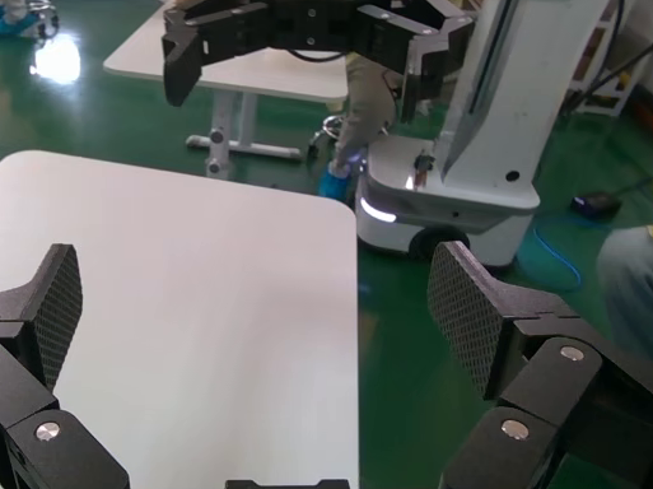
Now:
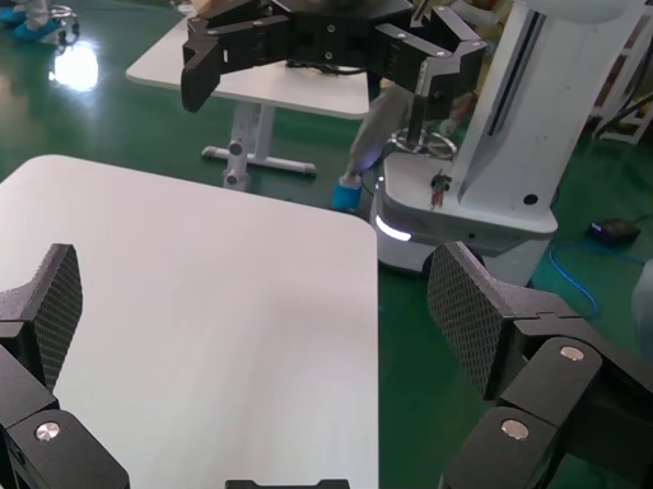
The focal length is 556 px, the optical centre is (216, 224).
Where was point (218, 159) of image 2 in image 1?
[202, 148]
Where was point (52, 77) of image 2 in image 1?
[34, 71]
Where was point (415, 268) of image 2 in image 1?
[401, 248]
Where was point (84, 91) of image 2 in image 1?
[66, 84]
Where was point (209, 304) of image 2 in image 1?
[190, 293]
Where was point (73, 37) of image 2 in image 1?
[52, 30]
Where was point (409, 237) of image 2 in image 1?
[394, 218]
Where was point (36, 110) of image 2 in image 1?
[18, 105]
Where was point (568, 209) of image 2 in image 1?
[550, 184]
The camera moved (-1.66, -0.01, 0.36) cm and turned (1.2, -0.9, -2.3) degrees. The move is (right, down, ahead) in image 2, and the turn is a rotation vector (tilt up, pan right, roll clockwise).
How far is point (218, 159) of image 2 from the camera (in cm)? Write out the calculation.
Match in image 1: (202, 148)
Lens distortion: small
Corrected for the turn = (202, 148) rotated by (-1.2, 0.9, 2.3) degrees = (214, 160)
Parallax in x = 214 - 218 = -4 px, too small to triangulate
Depth ≈ 250.4 cm
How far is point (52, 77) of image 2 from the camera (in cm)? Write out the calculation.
Match in image 1: (34, 71)
Lens distortion: small
Corrected for the turn = (34, 71) rotated by (-1.2, 0.9, 2.3) degrees = (51, 77)
Parallax in x = 51 - 52 = -1 px, too small to triangulate
Depth ≈ 313.1 cm
